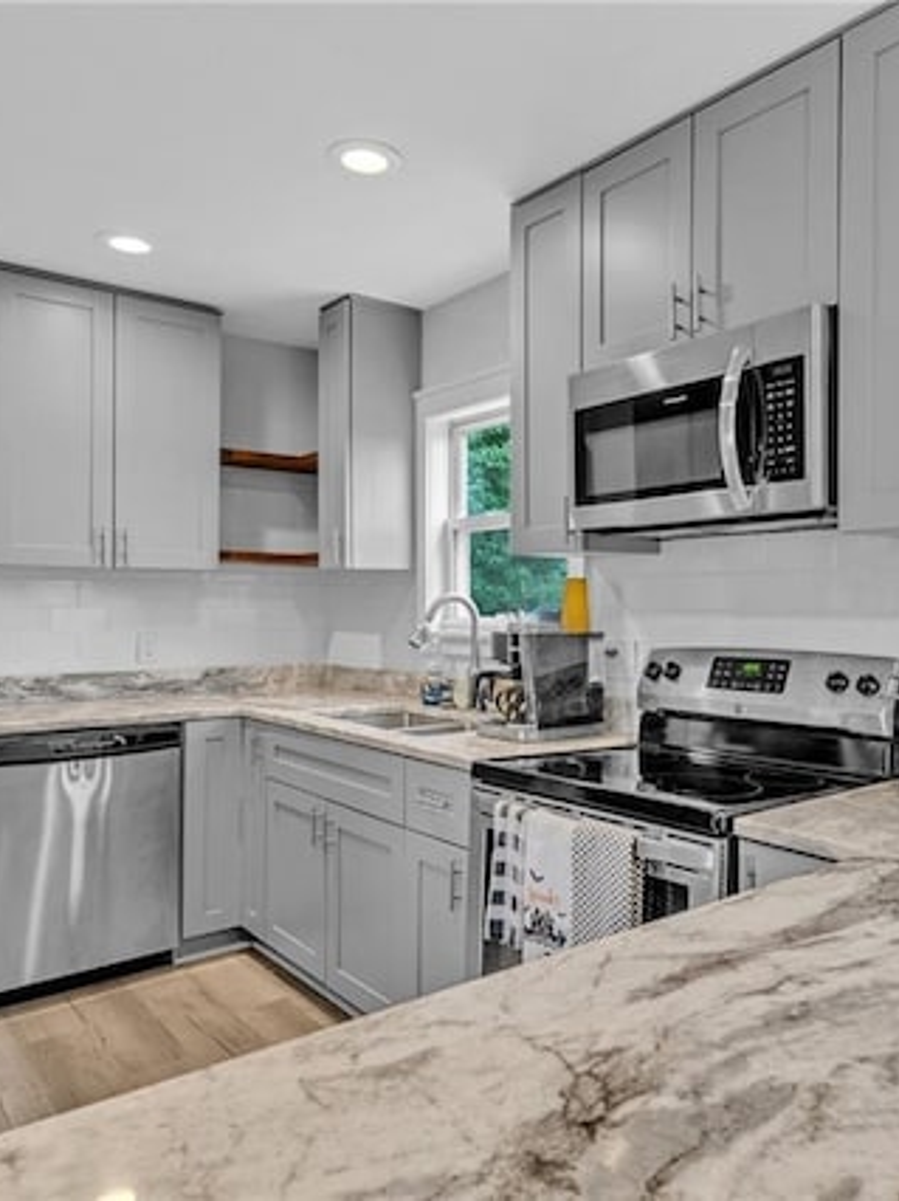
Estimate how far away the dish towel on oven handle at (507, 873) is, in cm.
226.8
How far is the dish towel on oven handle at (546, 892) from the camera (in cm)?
215.8
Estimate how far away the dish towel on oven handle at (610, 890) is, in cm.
202.9
